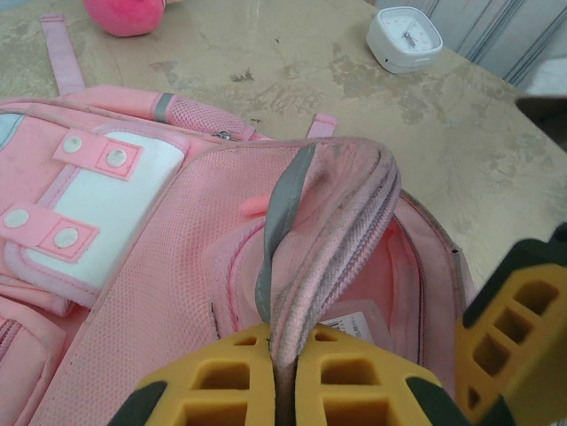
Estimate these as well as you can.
The spot at pixel (x=211, y=218) — depth? No need to be exact.
Roughly 8 inches.
From the camera's point of view, is the spot at pixel (x=51, y=256) more than 20 inches away? Answer yes or no.
no
I'd like to know the distance between the spot at pixel (x=337, y=235) and the spot at pixel (x=51, y=256). No need to be exact.
Estimated: 8 inches.
